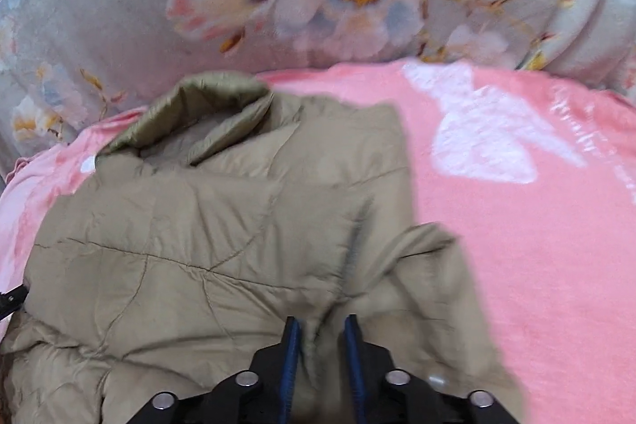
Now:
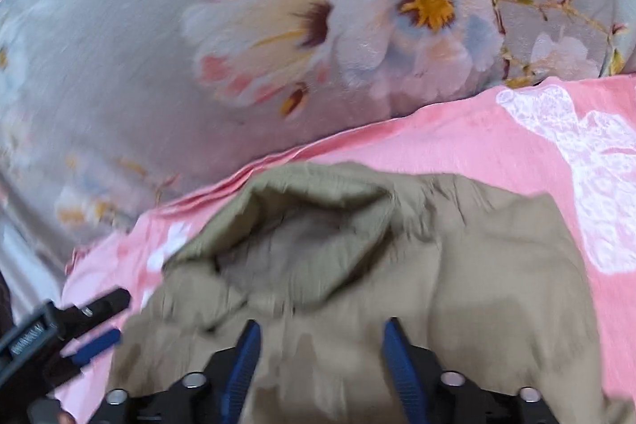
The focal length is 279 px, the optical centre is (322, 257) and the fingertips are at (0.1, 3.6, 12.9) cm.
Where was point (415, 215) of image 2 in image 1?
[290, 115]
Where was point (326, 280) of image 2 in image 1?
[211, 141]
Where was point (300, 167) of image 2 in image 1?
[218, 74]
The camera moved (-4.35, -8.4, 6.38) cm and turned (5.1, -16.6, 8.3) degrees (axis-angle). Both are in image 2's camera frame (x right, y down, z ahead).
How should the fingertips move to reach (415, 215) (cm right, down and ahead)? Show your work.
In image 1: (290, 115)
Lens distortion: too large to triangulate
Depth: about 18.9 cm
Right of the camera: about 6.6 cm
Down from the camera: about -3.0 cm
From the fingertips = (right, down, depth) - fingertips = (6.6, -3.0, 18.9) - (0.1, 3.6, 12.9) = (6.5, -6.6, 6.0) cm
Between the fingers? no
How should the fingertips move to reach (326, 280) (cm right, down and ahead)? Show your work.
In image 1: (211, 141)
Lens distortion: too large to triangulate
Depth: about 17.7 cm
Right of the camera = (x - centre x) * depth / focal length = (326 - 322) * 17.7 / 279 = 0.3 cm
Down from the camera = (y - centre y) * depth / focal length = (280 - 257) * 17.7 / 279 = 1.5 cm
From the fingertips = (right, down, depth) - fingertips = (0.3, 1.5, 17.7) - (0.1, 3.6, 12.9) = (0.2, -2.1, 4.8) cm
Between the fingers? no
